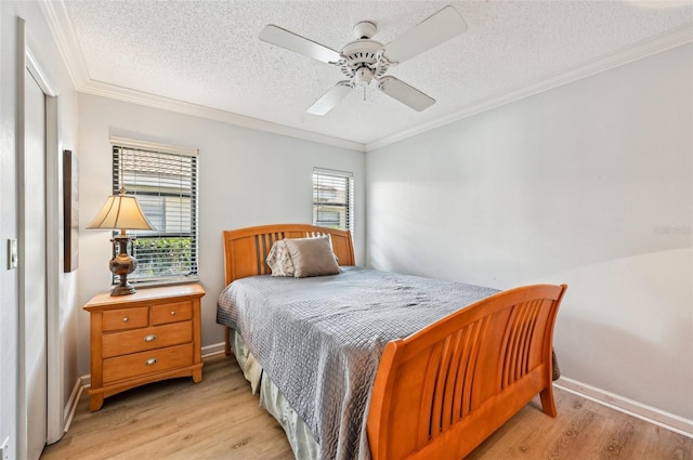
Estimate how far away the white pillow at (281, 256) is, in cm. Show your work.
Endpoints: (277, 240), (290, 276)
True size ≈ 39.1 cm
Size in pixels = √((290 - 277)² + (276 - 240)²) = 38 px
Focal length ≈ 290 px
Distance from the camera = focal length × true size / size in pixels = 290 × 39.1 / 38 = 298.4 cm
